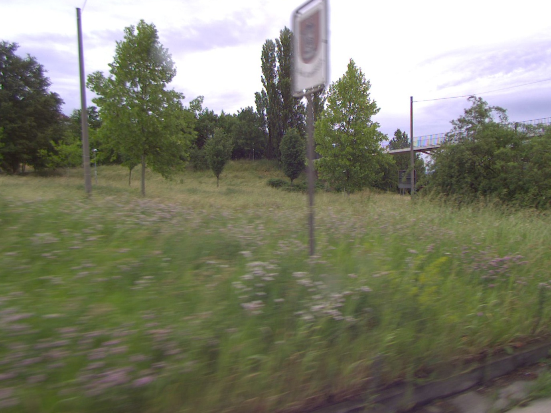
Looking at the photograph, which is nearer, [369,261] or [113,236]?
[369,261]

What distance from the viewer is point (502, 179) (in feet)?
38.7

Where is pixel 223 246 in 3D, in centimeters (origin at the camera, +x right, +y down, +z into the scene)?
(-55, 42, 426)

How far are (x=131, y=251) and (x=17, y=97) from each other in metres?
50.7

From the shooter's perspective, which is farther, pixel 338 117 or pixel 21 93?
pixel 21 93

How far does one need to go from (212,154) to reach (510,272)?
45431mm

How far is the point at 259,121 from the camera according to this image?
66971 mm

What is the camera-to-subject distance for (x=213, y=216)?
7.40 meters

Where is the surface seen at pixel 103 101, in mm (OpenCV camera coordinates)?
(-10072, -5967, 23626)

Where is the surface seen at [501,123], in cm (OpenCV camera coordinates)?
(742, -261, 1245)

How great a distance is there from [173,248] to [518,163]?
1128cm

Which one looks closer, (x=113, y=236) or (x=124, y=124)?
(x=113, y=236)

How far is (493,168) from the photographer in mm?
12126

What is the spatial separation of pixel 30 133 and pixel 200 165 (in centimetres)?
2174

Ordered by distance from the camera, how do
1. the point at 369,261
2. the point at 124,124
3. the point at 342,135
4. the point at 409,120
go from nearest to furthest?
the point at 369,261 < the point at 124,124 < the point at 342,135 < the point at 409,120

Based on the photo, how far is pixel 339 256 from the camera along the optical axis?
4532 millimetres

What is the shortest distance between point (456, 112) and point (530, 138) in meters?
2.30

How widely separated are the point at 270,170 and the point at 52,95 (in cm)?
3093

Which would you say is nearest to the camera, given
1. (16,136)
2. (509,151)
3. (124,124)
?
(509,151)

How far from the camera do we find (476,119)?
41.4ft

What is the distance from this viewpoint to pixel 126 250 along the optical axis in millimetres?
3974

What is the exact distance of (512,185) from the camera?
11.1 meters

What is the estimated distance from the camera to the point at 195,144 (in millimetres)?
62927
